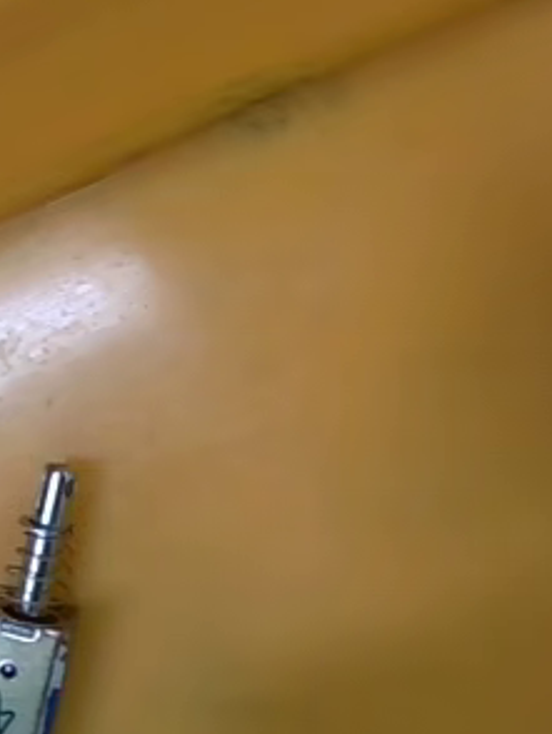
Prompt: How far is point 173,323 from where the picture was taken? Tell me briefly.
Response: It's roughly 15.5 centimetres from the lens.

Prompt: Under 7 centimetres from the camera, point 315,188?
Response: nope

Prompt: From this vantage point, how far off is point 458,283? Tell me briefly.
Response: 15.5 centimetres from the camera.

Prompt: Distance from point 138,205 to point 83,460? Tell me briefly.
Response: 4.1 centimetres

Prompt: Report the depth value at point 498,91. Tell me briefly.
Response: Roughly 15.4 centimetres from the viewpoint.

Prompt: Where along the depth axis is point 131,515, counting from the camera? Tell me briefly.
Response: That's 15.6 centimetres.

